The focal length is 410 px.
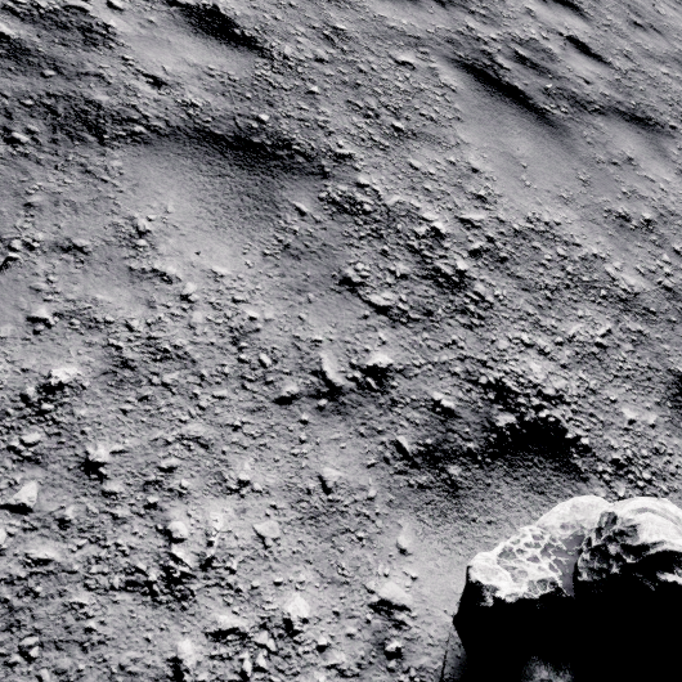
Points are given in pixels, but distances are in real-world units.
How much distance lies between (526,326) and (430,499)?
47.4 inches

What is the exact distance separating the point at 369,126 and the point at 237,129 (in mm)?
910

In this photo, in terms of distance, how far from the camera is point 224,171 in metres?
2.25

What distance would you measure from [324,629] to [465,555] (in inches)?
24.9

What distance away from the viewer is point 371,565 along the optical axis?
166cm

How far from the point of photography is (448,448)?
1946mm

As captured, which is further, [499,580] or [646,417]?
[646,417]

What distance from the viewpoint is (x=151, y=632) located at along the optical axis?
142 cm

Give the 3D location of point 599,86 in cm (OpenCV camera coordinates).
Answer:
(270, -267, 401)

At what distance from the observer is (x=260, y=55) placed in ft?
8.95

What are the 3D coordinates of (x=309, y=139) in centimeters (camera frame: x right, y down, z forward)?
(-20, -128, 253)

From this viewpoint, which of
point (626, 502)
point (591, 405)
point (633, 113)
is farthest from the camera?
point (633, 113)

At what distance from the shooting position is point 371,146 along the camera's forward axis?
2666 millimetres

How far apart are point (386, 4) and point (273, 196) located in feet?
8.65

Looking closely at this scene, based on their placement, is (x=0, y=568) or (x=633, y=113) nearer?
(x=0, y=568)

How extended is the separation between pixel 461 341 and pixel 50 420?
1.85m

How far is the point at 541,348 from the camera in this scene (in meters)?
2.35

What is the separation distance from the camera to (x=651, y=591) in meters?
1.11

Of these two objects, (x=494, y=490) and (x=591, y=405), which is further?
(x=591, y=405)

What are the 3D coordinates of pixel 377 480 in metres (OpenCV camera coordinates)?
(0.16, 0.59, 1.80)

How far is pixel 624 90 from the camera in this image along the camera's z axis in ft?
13.7

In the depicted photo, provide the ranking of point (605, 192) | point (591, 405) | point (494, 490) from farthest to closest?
point (605, 192) > point (591, 405) > point (494, 490)

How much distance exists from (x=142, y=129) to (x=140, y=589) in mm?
2151
